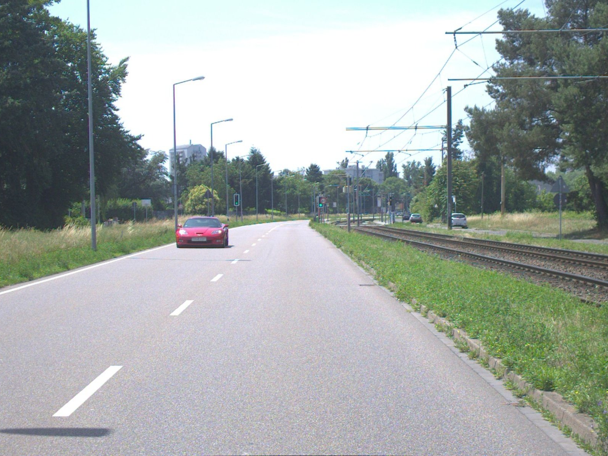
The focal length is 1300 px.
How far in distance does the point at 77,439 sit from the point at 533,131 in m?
67.9

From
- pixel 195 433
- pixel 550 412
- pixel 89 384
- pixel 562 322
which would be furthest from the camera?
pixel 562 322

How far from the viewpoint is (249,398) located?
1067 cm

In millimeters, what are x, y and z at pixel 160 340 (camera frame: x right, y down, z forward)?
(-1667, 1302, 15186)

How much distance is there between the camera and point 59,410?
991 cm

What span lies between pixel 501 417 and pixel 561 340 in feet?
10.5

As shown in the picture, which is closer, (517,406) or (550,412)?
(550,412)

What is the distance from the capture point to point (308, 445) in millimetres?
8576

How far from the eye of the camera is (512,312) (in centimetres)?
1553

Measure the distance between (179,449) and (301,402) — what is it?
86.2 inches

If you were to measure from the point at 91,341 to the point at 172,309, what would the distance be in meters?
4.69

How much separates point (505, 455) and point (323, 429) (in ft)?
4.61

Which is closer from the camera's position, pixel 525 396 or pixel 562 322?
pixel 525 396

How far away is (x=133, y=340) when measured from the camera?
1516cm

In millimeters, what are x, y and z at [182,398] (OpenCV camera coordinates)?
(-987, 1373, 10585)

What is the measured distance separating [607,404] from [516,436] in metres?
0.64

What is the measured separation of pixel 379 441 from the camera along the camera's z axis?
28.3ft

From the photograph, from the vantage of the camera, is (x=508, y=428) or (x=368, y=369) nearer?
(x=508, y=428)

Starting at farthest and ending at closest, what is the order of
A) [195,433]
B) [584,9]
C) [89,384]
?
[584,9] → [89,384] → [195,433]

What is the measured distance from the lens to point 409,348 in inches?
570

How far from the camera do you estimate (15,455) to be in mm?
8161

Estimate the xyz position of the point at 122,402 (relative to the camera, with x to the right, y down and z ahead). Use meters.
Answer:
(-1.46, 1.39, 10.49)

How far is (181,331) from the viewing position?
16364 millimetres
